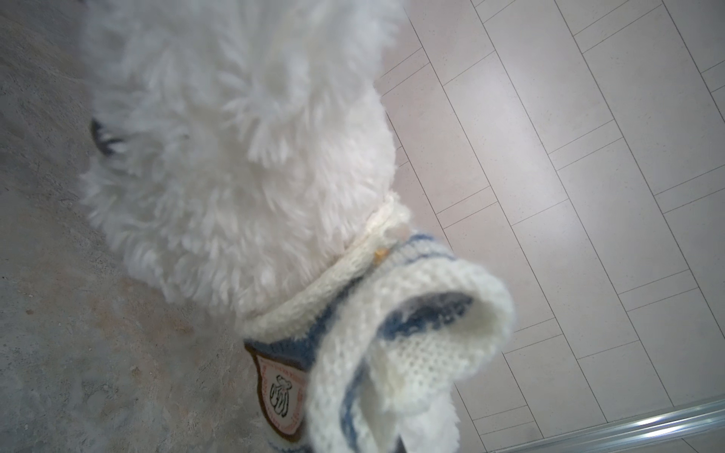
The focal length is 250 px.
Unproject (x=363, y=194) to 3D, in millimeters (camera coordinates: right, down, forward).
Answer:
(4, -12, 69)

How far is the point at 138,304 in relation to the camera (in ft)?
0.85

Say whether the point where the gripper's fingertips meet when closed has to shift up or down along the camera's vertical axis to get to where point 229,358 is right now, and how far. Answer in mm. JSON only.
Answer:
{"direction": "down", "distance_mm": 86}

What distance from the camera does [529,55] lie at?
53.8 centimetres

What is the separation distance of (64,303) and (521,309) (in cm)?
74.1

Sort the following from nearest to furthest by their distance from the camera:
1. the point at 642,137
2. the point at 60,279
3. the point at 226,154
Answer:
the point at 226,154
the point at 60,279
the point at 642,137

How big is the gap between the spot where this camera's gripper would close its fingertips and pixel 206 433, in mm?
263

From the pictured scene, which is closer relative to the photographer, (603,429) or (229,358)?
(229,358)

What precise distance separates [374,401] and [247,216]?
54 millimetres

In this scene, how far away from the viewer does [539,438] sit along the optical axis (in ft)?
1.96

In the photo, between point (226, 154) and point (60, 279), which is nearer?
point (226, 154)

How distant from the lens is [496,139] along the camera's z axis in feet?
1.86

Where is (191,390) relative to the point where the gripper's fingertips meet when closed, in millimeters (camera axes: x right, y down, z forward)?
(-166, 94, 175)

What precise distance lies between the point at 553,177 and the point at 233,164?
26.93 inches

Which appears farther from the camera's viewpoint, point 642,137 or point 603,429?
point 603,429

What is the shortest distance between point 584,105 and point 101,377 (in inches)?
33.21

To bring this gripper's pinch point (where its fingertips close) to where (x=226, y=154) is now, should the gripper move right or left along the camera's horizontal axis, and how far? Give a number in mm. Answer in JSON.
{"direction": "left", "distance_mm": 28}

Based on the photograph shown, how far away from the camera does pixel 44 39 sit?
289mm

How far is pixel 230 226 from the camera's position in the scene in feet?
0.22

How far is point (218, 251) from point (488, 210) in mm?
632

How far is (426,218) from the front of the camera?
0.62 m

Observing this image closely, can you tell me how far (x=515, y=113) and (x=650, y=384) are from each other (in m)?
0.60

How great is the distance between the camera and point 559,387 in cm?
57.7

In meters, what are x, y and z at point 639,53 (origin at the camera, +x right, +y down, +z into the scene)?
(0.561, -0.345, 0.495)

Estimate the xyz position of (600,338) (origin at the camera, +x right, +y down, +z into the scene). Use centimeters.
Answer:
(54.4, 18.9, 54.8)

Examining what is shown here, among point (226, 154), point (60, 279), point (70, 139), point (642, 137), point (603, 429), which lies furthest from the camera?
point (603, 429)

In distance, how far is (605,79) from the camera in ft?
1.68
